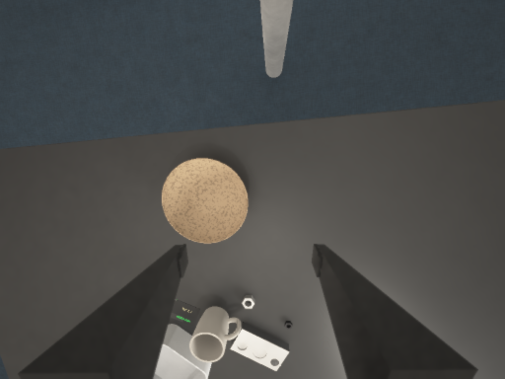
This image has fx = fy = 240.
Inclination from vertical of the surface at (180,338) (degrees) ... 0
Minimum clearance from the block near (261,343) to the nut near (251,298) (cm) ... 4.8
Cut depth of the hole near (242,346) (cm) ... 0.5
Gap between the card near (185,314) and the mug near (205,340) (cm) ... 1.1
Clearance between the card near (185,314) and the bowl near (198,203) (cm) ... 19.3
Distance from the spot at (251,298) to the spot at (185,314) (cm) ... 17.4
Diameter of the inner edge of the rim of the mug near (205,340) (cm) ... 6.7
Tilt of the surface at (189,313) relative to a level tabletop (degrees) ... 0
